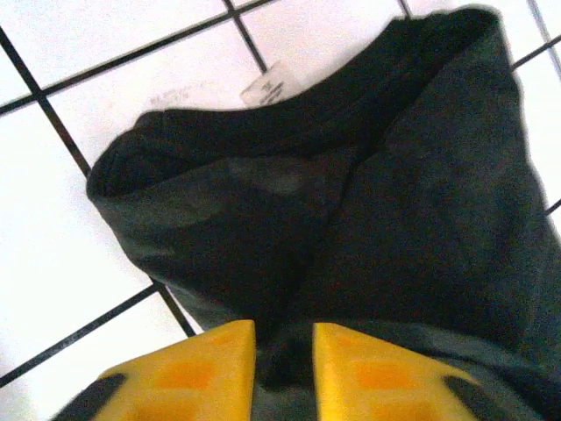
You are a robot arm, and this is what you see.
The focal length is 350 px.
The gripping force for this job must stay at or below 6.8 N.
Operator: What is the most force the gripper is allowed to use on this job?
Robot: The gripper may use at most 6.8 N of force.
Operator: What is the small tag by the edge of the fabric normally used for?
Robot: It normally gives information about the item, such as its brand, size or care instructions.
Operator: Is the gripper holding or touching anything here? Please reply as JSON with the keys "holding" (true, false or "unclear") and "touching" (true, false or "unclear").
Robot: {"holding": false, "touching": "unclear"}
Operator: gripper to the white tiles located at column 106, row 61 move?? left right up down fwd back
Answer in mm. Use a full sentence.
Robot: Using the gripper's own axes, the move from the fingertips to the white tiles located at column 106, row 61 is 82 mm to the left, 64 mm up and 104 mm forward.
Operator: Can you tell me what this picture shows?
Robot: A crumpled piece of dark fabric with a small pale label lies on white tiles with dark grout lines, with yellow-orange gripper fingers at the bottom edge.
